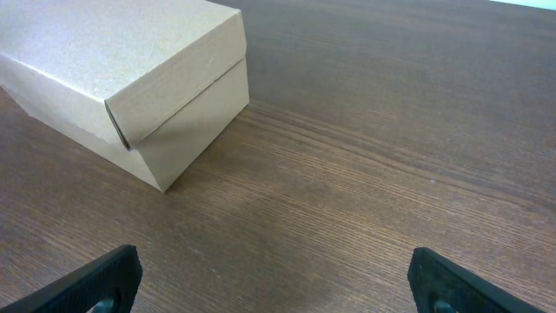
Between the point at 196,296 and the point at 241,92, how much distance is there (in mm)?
187

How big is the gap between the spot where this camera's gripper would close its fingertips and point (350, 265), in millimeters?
129

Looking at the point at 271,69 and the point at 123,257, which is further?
the point at 271,69

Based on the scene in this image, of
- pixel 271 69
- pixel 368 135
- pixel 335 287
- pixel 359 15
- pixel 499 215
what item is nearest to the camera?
pixel 335 287

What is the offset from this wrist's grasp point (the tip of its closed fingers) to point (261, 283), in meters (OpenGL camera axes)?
(-0.010, -0.054, -0.101)

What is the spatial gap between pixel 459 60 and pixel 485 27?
0.112 meters

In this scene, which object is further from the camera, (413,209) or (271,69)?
(271,69)

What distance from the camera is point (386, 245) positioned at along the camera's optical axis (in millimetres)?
212

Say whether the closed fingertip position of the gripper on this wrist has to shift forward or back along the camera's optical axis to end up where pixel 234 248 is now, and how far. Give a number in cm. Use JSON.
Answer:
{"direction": "forward", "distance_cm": 11.7}

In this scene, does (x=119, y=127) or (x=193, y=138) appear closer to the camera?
(x=119, y=127)

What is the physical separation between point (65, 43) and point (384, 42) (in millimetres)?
364

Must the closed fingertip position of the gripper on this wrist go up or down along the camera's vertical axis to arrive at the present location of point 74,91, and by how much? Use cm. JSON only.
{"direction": "up", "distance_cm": 7.3}

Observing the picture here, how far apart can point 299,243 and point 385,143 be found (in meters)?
0.133

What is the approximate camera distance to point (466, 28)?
16.23 inches

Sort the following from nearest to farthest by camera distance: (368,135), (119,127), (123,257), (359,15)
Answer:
(123,257) → (119,127) → (368,135) → (359,15)

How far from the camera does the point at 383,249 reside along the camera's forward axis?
21.0 cm

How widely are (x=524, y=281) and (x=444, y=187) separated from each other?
3.22 inches

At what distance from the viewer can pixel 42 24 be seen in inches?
8.34

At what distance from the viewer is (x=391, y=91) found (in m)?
0.322

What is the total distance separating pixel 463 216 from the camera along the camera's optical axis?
227 millimetres

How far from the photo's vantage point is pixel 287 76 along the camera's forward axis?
13.44 inches

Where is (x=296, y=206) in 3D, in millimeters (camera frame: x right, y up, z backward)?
(17, -42, -232)

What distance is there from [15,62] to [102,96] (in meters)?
0.082

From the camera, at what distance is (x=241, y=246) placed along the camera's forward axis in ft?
0.696

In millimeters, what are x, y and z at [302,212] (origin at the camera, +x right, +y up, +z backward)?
(22, -46, -229)

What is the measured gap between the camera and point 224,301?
189 millimetres

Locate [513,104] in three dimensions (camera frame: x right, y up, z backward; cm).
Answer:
(26.4, 5.7, -30.9)
